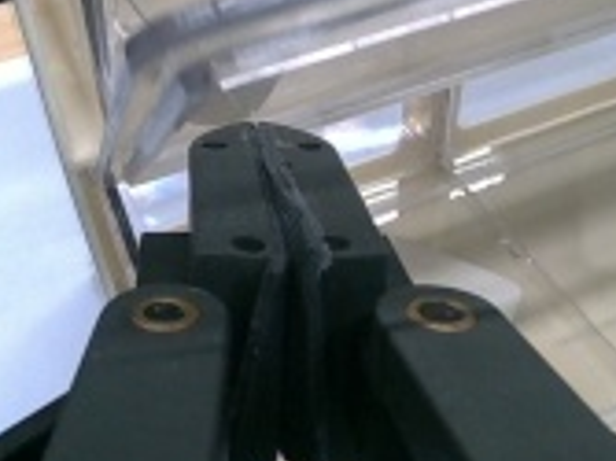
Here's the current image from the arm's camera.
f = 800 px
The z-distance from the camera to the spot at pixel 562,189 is 29.5 cm.
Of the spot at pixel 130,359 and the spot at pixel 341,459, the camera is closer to the spot at pixel 130,359.
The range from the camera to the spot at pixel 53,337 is 26.0 cm.
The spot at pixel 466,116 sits 30.8 cm from the camera.
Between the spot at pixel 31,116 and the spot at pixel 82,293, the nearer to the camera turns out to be the spot at pixel 82,293.
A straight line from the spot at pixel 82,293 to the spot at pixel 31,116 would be 10.8 cm long.
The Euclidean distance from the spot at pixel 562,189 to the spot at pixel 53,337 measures 18.3 cm.
